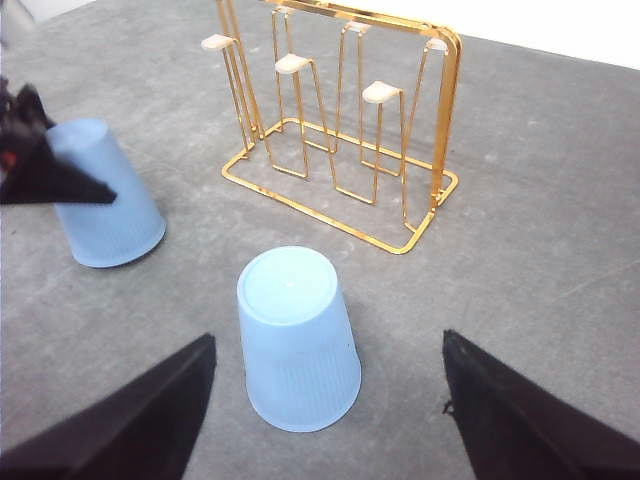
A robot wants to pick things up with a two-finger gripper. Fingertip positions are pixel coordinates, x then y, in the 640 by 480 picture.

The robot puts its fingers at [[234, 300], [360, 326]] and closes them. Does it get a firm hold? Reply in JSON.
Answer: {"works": true}

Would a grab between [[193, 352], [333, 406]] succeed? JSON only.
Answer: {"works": false, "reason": "slips"}

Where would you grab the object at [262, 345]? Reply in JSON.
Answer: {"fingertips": [[224, 341], [363, 312]]}

